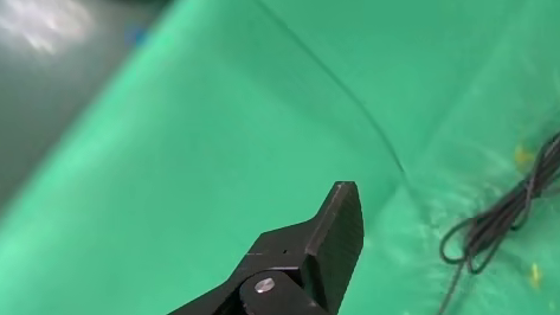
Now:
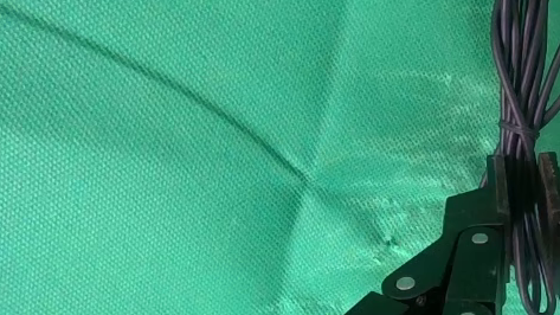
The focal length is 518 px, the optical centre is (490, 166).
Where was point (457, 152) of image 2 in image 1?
[483, 191]
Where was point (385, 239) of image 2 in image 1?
[431, 224]
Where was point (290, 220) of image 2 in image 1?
[389, 196]
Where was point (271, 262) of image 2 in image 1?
[371, 215]
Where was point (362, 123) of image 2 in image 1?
[443, 160]
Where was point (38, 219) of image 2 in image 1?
[274, 152]
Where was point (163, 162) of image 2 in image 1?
[345, 145]
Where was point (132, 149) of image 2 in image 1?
[333, 134]
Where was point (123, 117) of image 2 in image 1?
[337, 117]
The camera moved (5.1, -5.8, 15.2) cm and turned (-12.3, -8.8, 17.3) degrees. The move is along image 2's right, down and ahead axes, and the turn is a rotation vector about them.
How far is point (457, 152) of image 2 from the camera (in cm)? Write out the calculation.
Same point in image 1: (483, 191)
Lens distortion: small
Without the rotation = (483, 191) rotated by (12.3, 8.8, -17.3) degrees = (553, 69)
Disparity in x = 553 - 457 = 96 px
Pixels from centre = 553 - 490 = 63 px
Depth = (focal length * move right - pixels from centre * move ahead) / disparity = (518 * 5.1 - 63 * 15.2) / 96 = (2641.8 - 957.6) / 96 = 1684.2 / 96 = 17.5 cm
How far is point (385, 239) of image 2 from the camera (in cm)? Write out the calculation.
Same point in image 1: (431, 224)
Lens distortion: small
Without the rotation = (431, 224) rotated by (12.3, 8.8, -17.3) degrees = (513, 117)
Disparity in x = 513 - 385 = 128 px
Pixels from centre = 513 - 490 = 23 px
Depth = (focal length * move right - pixels from centre * move ahead) / disparity = (518 * 5.1 - 23 * 15.2) / 128 = (2641.8 - 349.6) / 128 = 2292.2 / 128 = 17.9 cm
